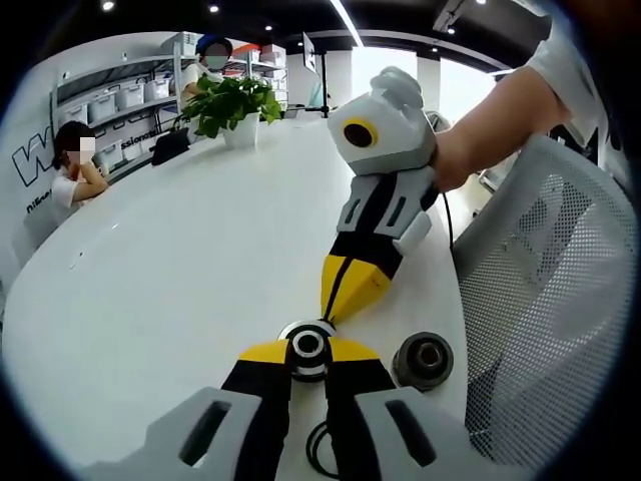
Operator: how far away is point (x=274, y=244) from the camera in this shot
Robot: 23.8 centimeters
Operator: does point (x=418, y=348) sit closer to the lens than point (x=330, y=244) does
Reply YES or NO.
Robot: YES
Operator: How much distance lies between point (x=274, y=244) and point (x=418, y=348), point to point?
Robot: 18.0 centimeters
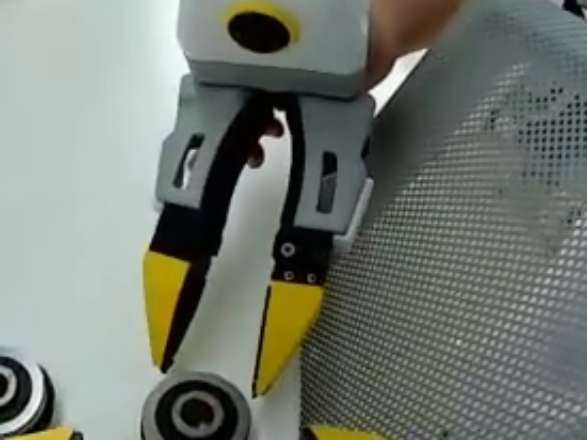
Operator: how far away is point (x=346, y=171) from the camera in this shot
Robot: 18.3 centimeters
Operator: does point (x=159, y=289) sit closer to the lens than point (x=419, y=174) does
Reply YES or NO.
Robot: YES
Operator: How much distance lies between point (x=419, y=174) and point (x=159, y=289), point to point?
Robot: 14.7 centimeters
